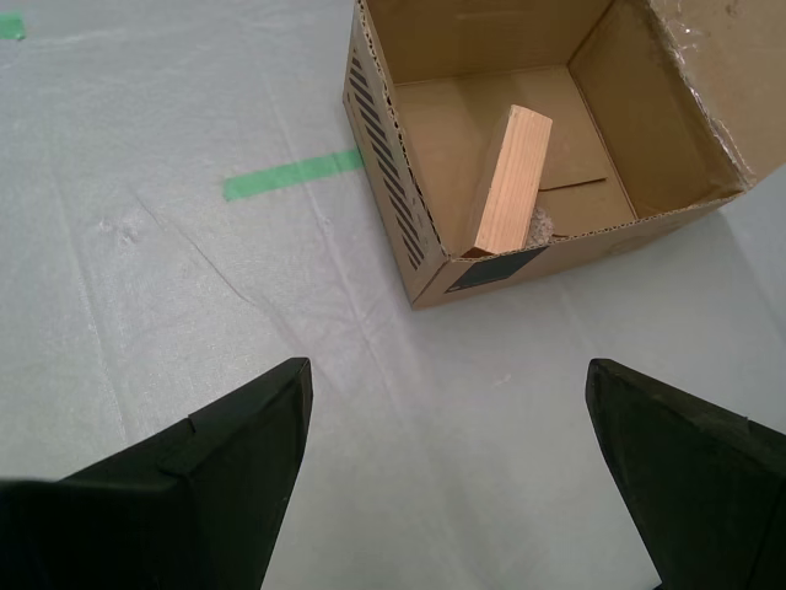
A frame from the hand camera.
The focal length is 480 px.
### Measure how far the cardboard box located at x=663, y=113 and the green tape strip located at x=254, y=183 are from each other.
I'd say 330 millimetres.

